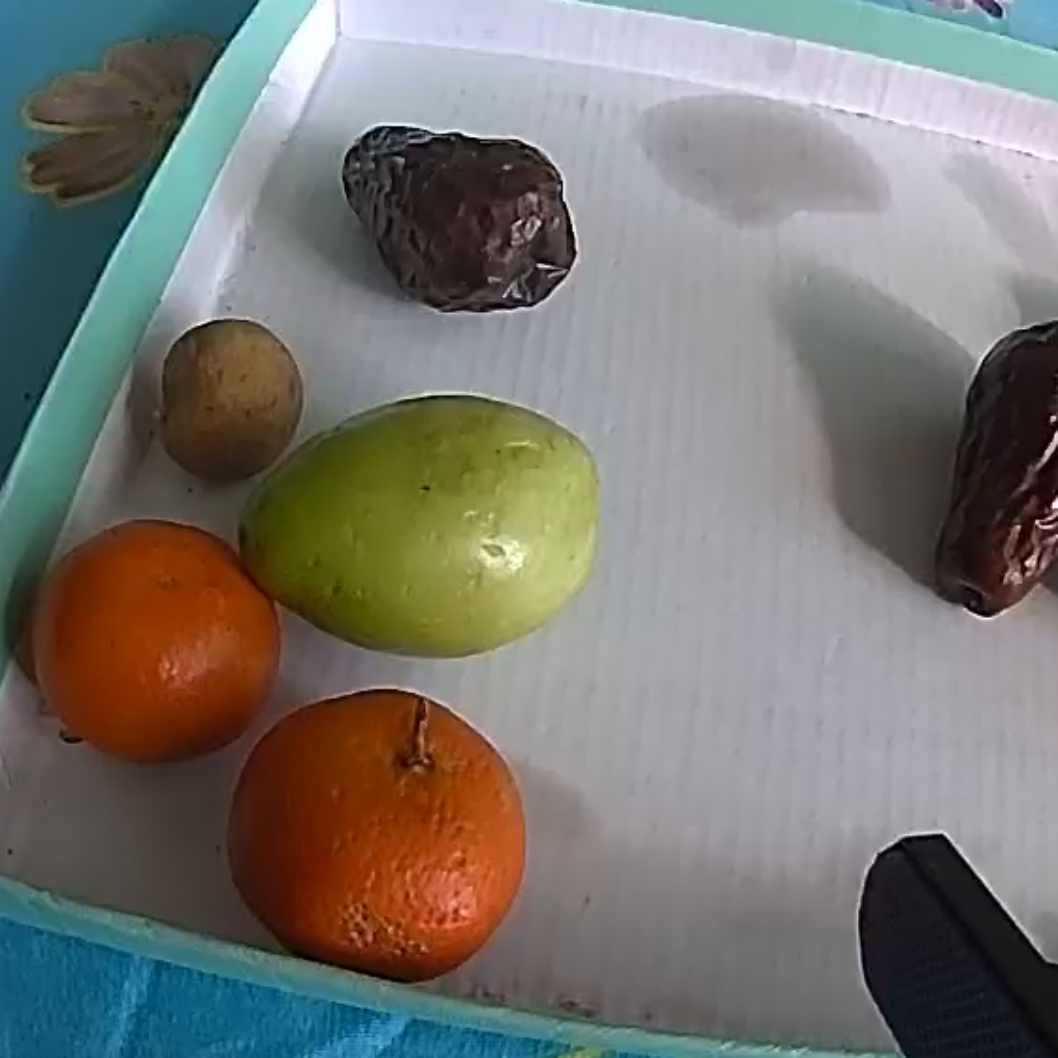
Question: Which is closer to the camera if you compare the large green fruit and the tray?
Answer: large green fruit

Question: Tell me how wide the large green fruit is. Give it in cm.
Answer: 5.2

